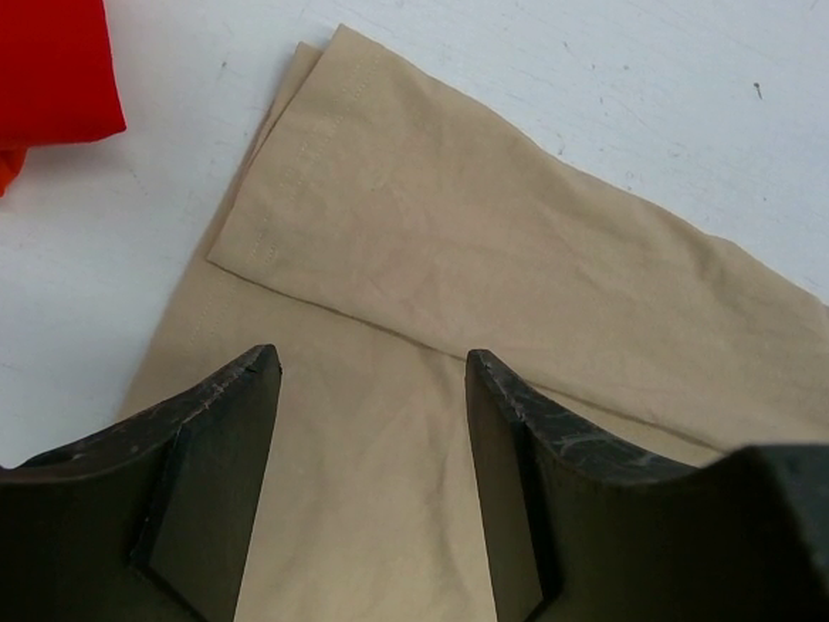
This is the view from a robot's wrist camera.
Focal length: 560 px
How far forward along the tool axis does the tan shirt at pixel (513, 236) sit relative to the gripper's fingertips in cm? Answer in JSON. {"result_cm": 11.5}
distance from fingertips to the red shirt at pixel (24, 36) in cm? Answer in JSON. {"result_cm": 15.8}
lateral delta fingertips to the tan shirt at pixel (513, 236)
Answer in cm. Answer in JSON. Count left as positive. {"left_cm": -6.5}
